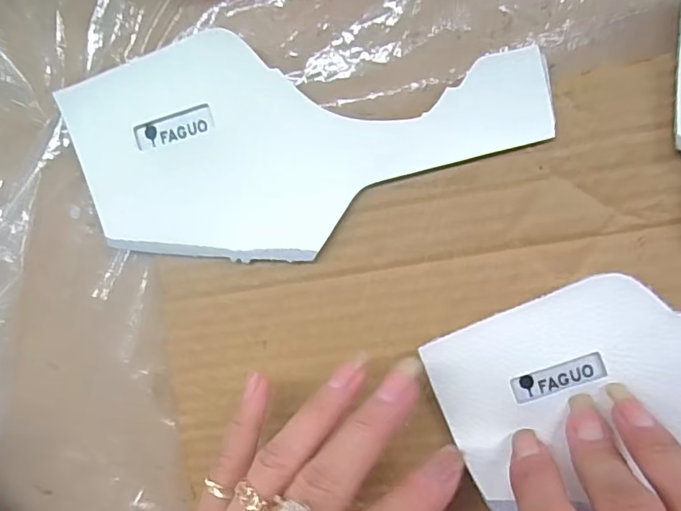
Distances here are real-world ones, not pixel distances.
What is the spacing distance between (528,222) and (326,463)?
119mm

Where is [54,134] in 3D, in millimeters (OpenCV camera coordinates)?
(-125, -53, 224)

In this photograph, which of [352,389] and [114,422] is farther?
[114,422]

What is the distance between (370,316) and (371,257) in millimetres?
24

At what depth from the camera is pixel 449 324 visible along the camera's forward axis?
213 mm

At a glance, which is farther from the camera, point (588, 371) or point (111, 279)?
point (111, 279)

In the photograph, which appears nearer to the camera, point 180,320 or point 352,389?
point 352,389

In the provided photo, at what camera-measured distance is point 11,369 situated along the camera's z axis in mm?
240

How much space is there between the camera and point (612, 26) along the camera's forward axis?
208mm

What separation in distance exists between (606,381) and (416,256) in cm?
8.6

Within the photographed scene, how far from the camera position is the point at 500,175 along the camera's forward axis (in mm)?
210

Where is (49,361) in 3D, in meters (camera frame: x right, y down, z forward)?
(-0.136, 0.050, 0.240)

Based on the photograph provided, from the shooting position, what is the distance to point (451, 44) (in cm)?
21.7

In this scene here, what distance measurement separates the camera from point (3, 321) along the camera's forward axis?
0.791 ft

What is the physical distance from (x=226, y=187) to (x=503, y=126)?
11.5 centimetres

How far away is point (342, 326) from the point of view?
0.715ft

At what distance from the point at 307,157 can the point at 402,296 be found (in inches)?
2.72

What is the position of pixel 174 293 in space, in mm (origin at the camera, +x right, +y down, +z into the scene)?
(-73, 17, 227)

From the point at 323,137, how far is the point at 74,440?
0.179m

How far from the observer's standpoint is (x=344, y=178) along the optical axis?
0.215 metres

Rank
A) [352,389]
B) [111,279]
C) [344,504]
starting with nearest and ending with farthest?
[344,504] → [352,389] → [111,279]

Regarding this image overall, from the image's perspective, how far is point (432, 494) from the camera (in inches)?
6.69

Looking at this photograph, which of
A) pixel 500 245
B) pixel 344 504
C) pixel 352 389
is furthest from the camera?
pixel 500 245
